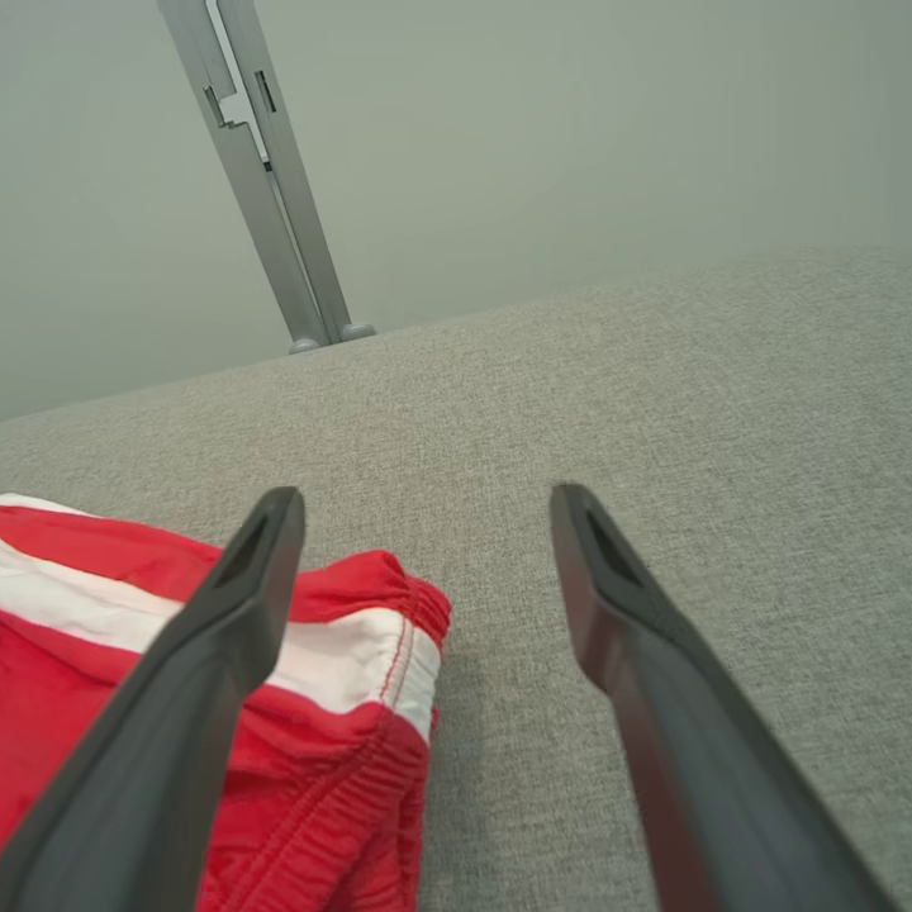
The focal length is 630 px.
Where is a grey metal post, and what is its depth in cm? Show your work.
Location: (266, 177)
Opposite edges: (229, 181), (298, 154)
Apparent span = sqrt((298 - 229)^2 + (181 - 154)^2) = 74 px
Real span ≈ 6.9 cm
Depth = focal length * real span / apparent span = 630 * 6.9 / 74 = 58.7 cm
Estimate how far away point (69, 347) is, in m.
0.666
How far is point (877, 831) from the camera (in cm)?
13.8
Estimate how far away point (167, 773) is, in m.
0.064
